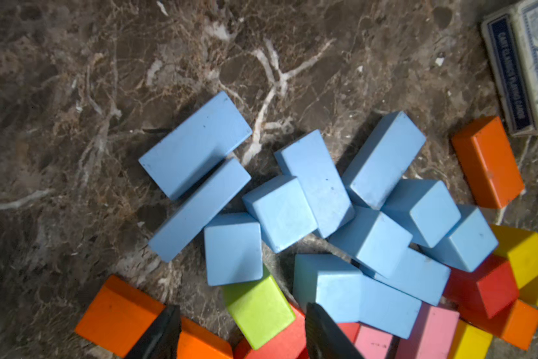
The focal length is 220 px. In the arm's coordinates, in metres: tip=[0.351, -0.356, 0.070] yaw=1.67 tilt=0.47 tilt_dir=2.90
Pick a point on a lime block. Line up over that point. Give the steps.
Lime block: pixel (258, 311)
Spot straight below the gripper: (232, 288)
Gap right in the image ~ 0.015 m
Gap up in the image ~ -0.014 m
Image right, in the arm's axes = (cos(yaw), sin(yaw)) = (cos(1.67), sin(1.67)) = (-0.099, 0.995)
Image up, in the arm's axes = (-sin(yaw), cos(yaw)) = (-0.995, -0.099)
Move = gap right * image right + gap up * image up = 0.015 * (-0.099, 0.995) + (-0.014) * (-0.995, -0.099) = (0.012, 0.016) m
New position = tip + move = (0.351, -0.356) + (0.012, 0.016) = (0.363, -0.340) m
Length of the move = sqrt(0.012**2 + 0.016**2) = 0.02000 m
Lined up to begin with (within 0.02 m)? 0.02000 >= 0.02, so no
